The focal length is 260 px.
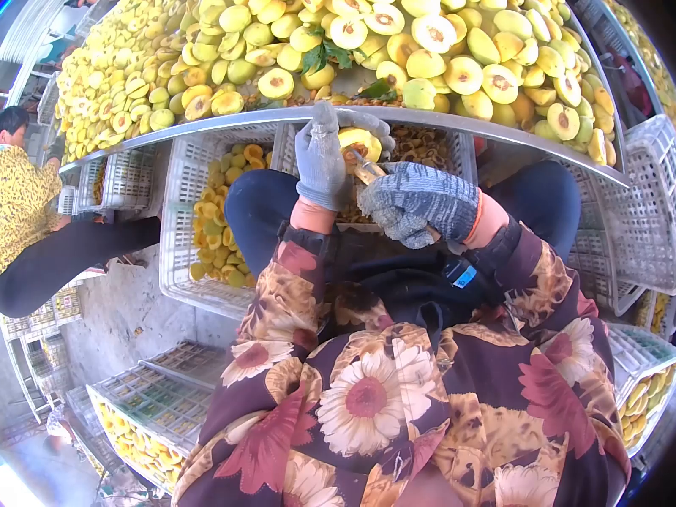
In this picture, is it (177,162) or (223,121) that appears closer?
(223,121)

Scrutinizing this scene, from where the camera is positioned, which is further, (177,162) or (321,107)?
(177,162)

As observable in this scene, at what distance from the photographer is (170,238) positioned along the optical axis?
646 mm

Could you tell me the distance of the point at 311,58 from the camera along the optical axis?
0.346 meters

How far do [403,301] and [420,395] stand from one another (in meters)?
0.154

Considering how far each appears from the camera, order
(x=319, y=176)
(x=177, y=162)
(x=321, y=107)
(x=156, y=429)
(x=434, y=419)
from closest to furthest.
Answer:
(x=434, y=419) < (x=321, y=107) < (x=319, y=176) < (x=156, y=429) < (x=177, y=162)

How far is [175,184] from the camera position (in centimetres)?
62.5

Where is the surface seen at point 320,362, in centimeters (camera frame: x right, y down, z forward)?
(-1.7, 11.2, 25.1)

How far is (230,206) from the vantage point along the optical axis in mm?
401

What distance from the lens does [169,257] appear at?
0.649 meters

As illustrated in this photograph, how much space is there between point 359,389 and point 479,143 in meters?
0.642

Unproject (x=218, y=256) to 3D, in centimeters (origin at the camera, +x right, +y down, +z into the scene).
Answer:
(-37.8, 0.9, 76.1)

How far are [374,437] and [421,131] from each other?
721mm

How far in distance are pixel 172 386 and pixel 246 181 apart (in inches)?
27.45

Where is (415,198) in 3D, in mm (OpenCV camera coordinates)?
(71, -50, 228)

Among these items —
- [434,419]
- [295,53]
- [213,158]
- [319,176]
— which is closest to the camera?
[434,419]

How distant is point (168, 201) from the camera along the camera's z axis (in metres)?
0.614

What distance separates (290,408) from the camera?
0.586 ft

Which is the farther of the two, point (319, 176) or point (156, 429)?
point (156, 429)

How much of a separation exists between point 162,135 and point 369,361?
1.836 ft

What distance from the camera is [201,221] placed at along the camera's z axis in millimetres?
718

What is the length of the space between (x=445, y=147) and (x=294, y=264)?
1.799 ft

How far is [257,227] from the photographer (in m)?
0.392
